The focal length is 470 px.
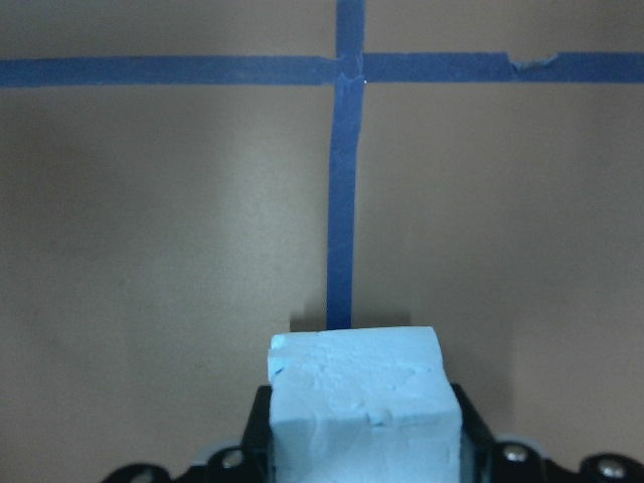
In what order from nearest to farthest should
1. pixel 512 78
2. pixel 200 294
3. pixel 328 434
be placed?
pixel 328 434 < pixel 512 78 < pixel 200 294

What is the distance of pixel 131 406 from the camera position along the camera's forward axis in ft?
0.674

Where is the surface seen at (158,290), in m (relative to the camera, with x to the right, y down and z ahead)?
(-0.068, 0.020, 0.192)

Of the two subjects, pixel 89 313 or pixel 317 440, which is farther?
pixel 89 313

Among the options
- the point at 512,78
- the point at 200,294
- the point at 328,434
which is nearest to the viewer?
the point at 328,434

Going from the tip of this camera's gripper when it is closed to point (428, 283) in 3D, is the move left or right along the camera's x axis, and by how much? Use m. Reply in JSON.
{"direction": "right", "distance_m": 0.028}

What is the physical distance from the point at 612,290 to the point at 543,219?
3.8 centimetres

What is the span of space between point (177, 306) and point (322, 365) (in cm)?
7.3

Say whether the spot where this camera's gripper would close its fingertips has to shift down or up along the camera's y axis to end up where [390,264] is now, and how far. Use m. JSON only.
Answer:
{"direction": "up", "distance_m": 0.049}

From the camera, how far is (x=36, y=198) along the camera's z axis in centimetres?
18.8

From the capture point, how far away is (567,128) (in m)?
0.164

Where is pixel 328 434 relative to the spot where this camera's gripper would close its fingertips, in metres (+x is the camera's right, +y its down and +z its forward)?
(-0.010, -0.002, -0.025)

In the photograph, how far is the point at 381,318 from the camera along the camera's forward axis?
186mm

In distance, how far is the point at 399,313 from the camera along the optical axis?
0.605 ft

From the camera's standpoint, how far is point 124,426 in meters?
0.208

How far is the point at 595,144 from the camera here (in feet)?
0.538

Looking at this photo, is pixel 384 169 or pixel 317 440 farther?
pixel 384 169

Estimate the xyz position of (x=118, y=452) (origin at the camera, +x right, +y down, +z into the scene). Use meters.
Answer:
(-0.093, 0.096, 0.212)

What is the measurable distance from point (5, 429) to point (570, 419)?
0.816 ft

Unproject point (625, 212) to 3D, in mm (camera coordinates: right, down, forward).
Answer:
(109, -10, 168)

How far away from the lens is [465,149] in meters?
0.168

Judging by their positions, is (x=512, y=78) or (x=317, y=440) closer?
(x=317, y=440)

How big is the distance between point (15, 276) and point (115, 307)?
0.147ft

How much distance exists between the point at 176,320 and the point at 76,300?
0.143ft

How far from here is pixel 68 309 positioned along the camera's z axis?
0.198 metres

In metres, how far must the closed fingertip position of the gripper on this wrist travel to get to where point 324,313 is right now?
0.041

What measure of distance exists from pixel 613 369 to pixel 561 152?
0.289 ft
